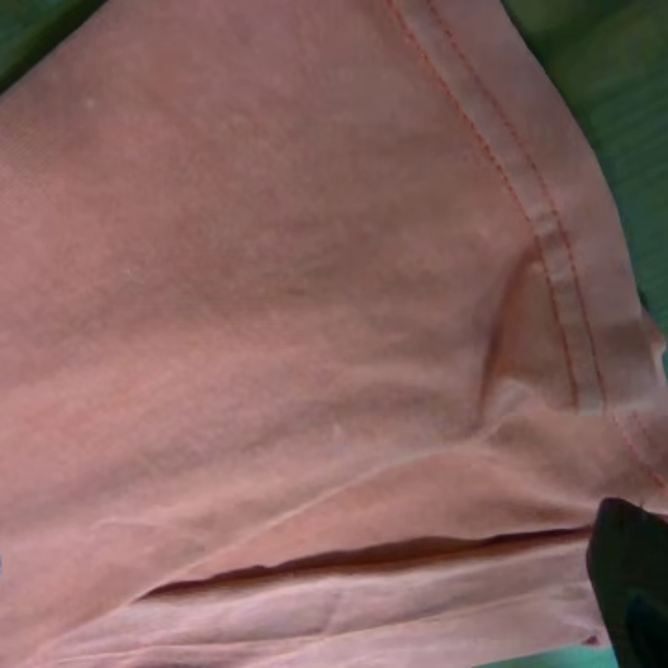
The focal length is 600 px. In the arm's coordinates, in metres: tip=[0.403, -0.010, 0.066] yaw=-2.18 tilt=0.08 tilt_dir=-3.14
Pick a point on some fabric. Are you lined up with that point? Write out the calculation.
Fabric: at (229, 325)
Going straight down, the gripper lands at: (275, 324)
Gap right in the picture ≈ -0.012 m
Gap up in the picture ≈ 0.000 m
Picture right, in the arm's axes = (cos(yaw), sin(yaw)) = (cos(-2.18), sin(-2.18)) = (-0.572, -0.820)
Picture up, in the arm's axes = (-sin(yaw), cos(yaw)) = (0.820, -0.572)
Move = gap right * picture right + gap up * picture up = -0.012 * (-0.572, -0.820) + 0.000 * (0.820, -0.572) = (0.007, 0.010) m
Target = tip + move = (0.403, -0.010) + (0.007, 0.010) = (0.410, 0.000) m
Distance to move = sqrt(0.007^2 + 0.010^2) = 0.012 m
Lined up (within 0.02 m)? 0.012 < 0.02, so yes
